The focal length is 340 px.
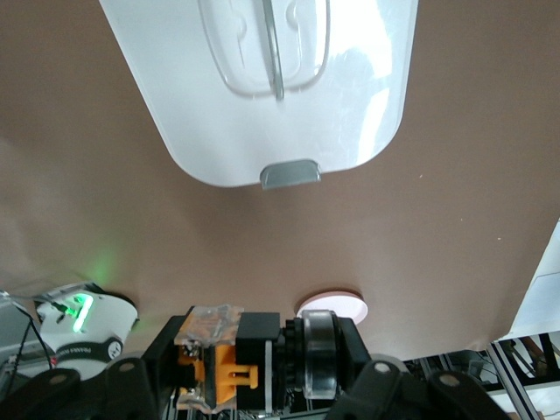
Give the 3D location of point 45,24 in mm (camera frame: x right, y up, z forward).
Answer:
(-272, 216, 386)

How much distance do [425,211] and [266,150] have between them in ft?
1.399

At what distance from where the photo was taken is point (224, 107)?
0.302 metres

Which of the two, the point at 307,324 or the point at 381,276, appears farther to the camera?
the point at 381,276

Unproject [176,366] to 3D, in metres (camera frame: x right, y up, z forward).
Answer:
(-0.043, -0.062, 0.136)

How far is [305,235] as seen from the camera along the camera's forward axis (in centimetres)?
67.0

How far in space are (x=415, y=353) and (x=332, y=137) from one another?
1028mm

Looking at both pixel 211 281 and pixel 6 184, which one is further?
pixel 211 281

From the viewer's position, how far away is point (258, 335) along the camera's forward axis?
0.130 meters

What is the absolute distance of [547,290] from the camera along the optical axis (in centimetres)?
89.9

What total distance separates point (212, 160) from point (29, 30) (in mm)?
275

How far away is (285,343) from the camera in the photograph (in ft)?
0.433

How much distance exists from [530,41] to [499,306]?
755 millimetres

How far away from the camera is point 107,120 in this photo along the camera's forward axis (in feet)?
1.541

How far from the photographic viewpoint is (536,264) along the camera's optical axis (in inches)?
31.79

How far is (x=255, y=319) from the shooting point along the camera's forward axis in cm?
14.3

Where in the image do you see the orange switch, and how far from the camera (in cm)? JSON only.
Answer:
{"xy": [227, 374], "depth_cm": 12.6}
